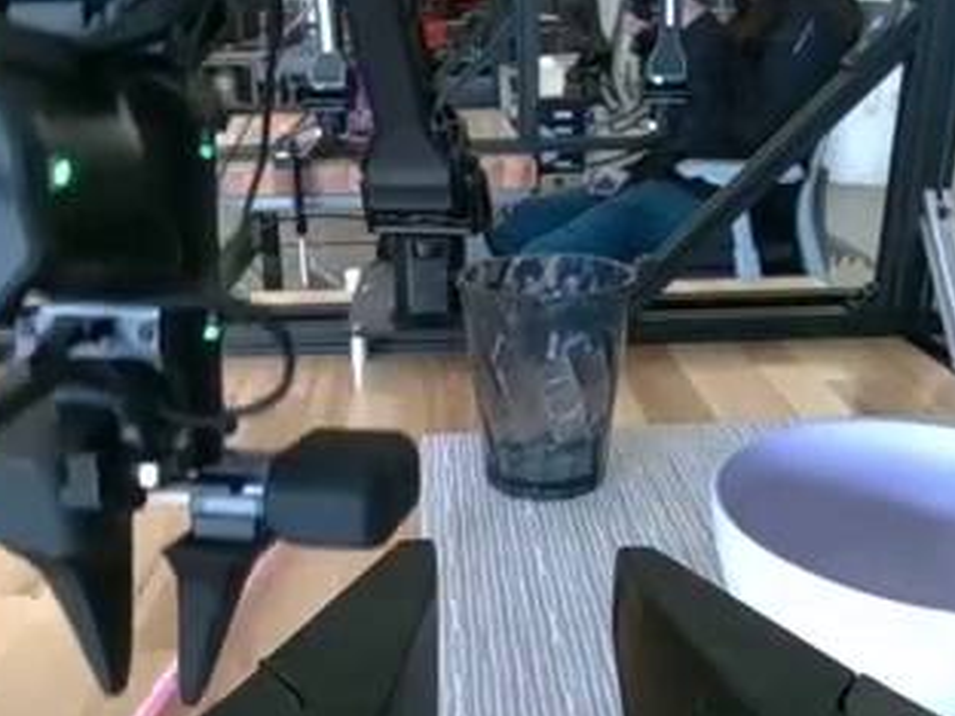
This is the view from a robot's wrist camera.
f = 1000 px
- Do you know how wide the dark cup at x=546, y=304 is in cm? Round it. Reply in plain English.
- The dark cup at x=546, y=304: about 8 cm.
- real length of the dark cup at x=546, y=304 in cm? Round it. Reply in plain English.
- Around 13 cm long.
